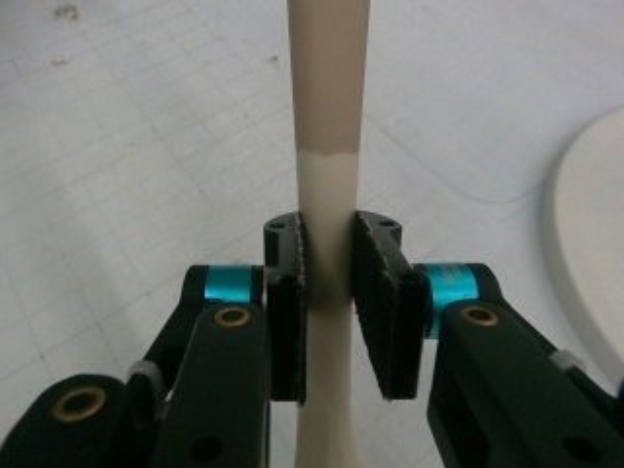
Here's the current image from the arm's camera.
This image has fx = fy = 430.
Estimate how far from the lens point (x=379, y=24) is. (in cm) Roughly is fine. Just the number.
29

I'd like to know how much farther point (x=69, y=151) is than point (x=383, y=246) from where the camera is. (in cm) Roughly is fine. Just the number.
14

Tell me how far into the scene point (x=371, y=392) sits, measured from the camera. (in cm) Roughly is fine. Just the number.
17

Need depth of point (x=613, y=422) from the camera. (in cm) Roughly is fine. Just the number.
6

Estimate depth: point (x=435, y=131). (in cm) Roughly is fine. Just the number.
24

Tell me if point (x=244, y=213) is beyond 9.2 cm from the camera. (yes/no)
yes

